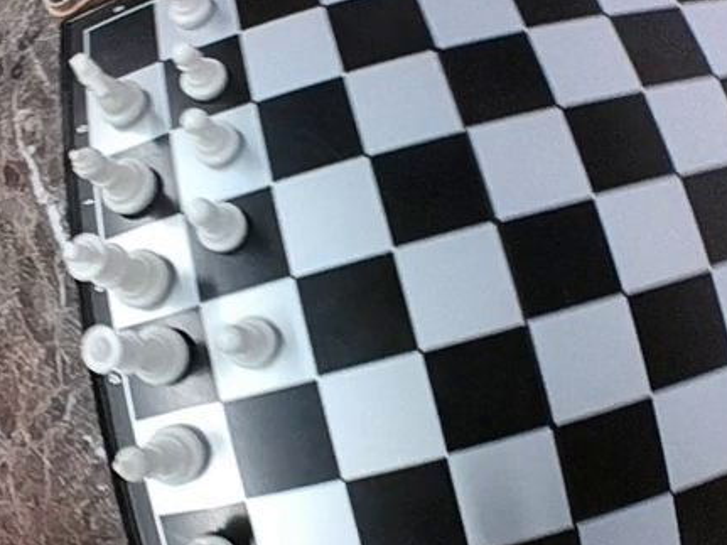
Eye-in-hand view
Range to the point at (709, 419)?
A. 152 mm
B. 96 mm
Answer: A
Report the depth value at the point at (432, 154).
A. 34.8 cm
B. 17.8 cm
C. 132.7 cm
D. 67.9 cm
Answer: B
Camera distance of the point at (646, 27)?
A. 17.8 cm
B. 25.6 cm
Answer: A
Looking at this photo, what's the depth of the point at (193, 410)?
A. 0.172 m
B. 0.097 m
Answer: A
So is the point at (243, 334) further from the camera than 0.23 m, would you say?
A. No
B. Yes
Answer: A
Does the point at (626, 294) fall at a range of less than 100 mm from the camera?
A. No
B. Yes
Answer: A
